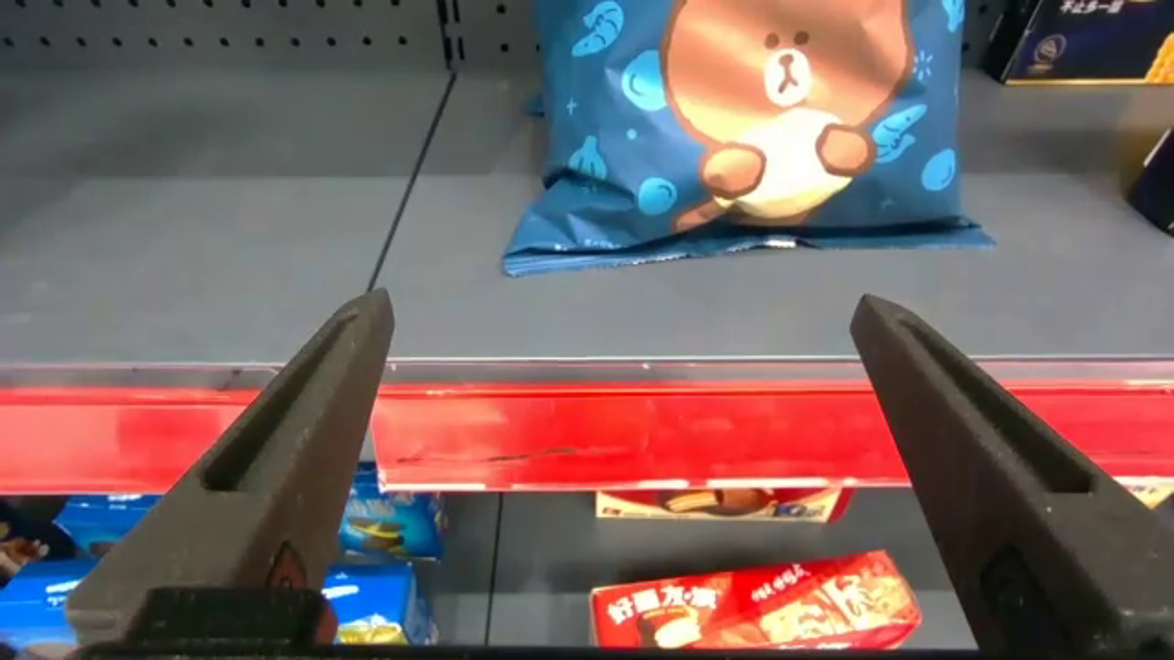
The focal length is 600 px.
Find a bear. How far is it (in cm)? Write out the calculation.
Pixel: (784, 70)
Edge pixels: (675, 115), (881, 115)
Size in the image = 881 - 675 = 206 px
Actual size ~ 7.6 cm
Distance = focal length * actual size / size in the image = 600 * 7.6 / 206 = 22.1 cm
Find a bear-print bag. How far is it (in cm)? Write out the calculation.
Pixel: (753, 116)
Edge pixels: (552, 136), (956, 110)
Size in the image = sqrt((956 - 552)**2 + (136 - 110)**2) = 405 px
Actual size ~ 15.5 cm
Distance = focal length * actual size / size in the image = 600 * 15.5 / 405 = 23.0 cm
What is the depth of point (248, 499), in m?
0.07
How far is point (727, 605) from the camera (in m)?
0.45
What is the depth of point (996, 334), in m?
0.22
